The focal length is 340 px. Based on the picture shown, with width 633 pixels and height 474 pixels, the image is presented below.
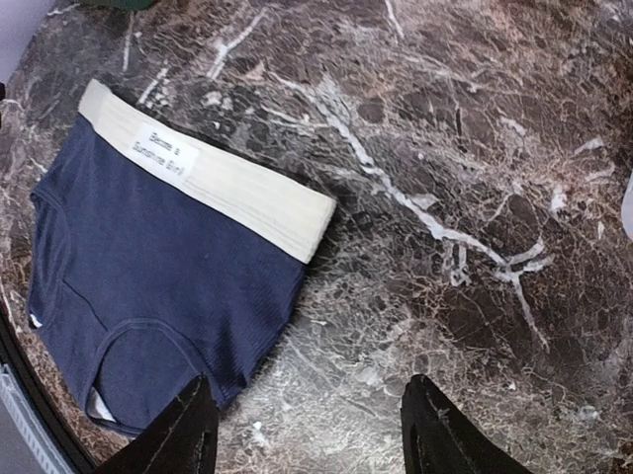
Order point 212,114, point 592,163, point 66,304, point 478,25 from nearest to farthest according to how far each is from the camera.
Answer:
point 592,163 < point 478,25 < point 212,114 < point 66,304

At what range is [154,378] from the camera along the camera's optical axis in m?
0.204

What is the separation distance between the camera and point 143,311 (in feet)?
0.699

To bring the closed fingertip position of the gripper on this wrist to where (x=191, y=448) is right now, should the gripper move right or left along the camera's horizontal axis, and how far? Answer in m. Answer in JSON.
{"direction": "left", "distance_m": 0.032}

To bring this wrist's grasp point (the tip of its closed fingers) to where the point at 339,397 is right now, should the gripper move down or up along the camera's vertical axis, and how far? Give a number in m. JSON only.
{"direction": "down", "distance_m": 0.035}

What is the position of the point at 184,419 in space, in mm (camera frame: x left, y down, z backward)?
(30, 45, -72)

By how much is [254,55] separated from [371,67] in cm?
8.3

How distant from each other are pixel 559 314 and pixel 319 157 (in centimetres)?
15.7

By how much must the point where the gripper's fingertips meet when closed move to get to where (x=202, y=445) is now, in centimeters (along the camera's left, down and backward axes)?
(3.1, 0.8, 1.2)

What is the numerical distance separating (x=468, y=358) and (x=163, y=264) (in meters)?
0.193

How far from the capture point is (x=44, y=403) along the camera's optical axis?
0.845 ft

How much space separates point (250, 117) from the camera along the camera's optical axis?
0.204m

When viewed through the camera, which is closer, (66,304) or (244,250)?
(244,250)

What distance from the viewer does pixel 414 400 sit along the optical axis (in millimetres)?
87

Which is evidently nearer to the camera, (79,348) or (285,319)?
(285,319)

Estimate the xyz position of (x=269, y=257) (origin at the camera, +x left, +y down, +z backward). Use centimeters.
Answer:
(2.1, 1.1, -18.9)

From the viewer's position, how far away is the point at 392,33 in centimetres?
18.1

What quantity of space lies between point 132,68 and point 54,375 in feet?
0.995

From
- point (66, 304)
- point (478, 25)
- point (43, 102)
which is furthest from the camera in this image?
point (43, 102)

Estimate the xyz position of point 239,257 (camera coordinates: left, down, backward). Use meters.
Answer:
(0.039, 0.012, -0.195)

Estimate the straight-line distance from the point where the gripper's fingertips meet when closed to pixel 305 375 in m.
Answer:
0.087

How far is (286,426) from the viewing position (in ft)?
0.581

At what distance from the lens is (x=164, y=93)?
23.2cm

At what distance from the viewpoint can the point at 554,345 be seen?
137 mm

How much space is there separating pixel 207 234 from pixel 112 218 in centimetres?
9.6

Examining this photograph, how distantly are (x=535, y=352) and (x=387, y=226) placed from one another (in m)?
0.105

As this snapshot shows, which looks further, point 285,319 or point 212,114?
point 212,114
